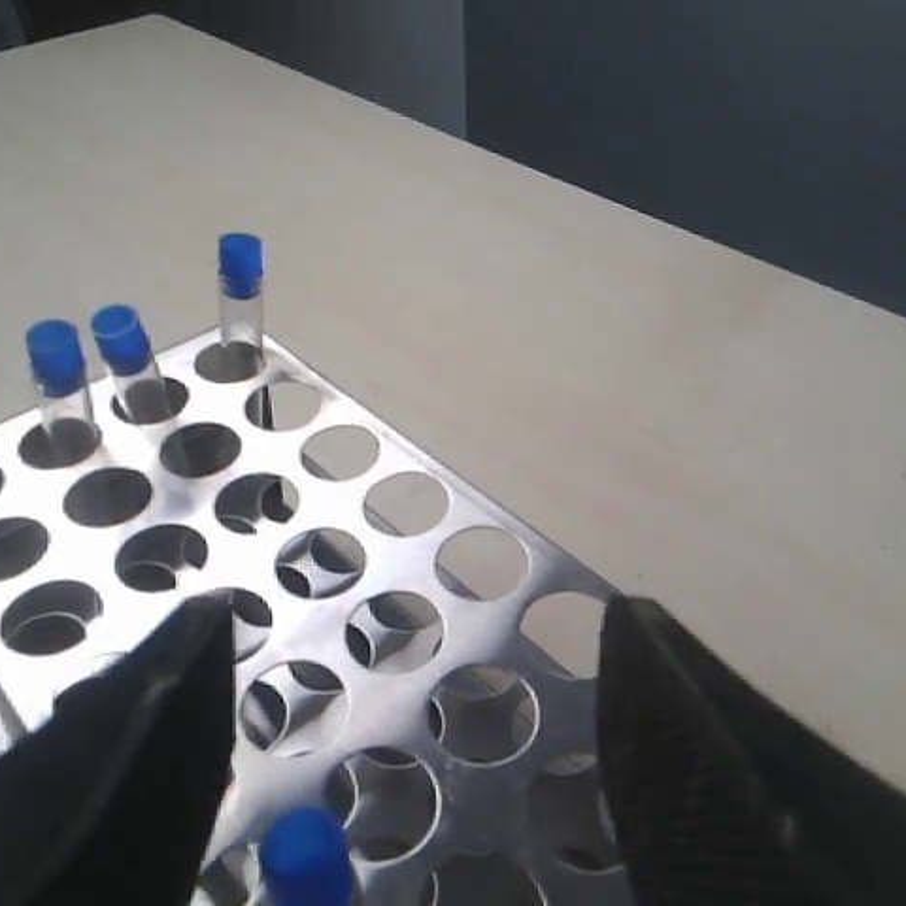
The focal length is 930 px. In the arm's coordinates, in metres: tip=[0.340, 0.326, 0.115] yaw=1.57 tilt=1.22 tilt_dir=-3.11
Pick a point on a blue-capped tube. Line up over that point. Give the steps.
Blue-capped tube: pixel (121, 340)
Where the gripper would land: (434, 865)
Offset right in the picture: about -0.073 m
Offset up in the picture: about 0.110 m
Picture right, in the arm's axes = (cos(yaw), sin(yaw)) = (cos(1.57), sin(1.57)) = (0.001, 1.000)
Picture up, in the arm's axes = (-sin(yaw), cos(yaw)) = (-1.000, 0.001)
Move = offset right * picture right + offset up * picture up = -0.073 * (0.001, 1.000) + 0.110 * (-1.000, 0.001) = (-0.110, -0.073) m
Target = tip + move = (0.340, 0.326) + (-0.110, -0.073) = (0.230, 0.253) m
Distance to move = sqrt((-0.110)^2 + (-0.073)^2) = 0.132 m
Already lined up (within 0.02 m)? 0.132 >= 0.02, so no
